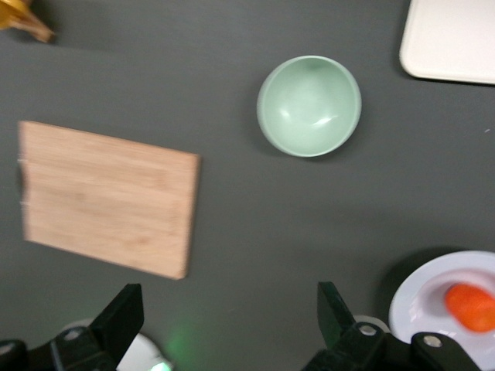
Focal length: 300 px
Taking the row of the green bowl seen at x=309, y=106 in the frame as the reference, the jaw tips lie below it.
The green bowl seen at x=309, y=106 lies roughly 36 centimetres from the fingertips.
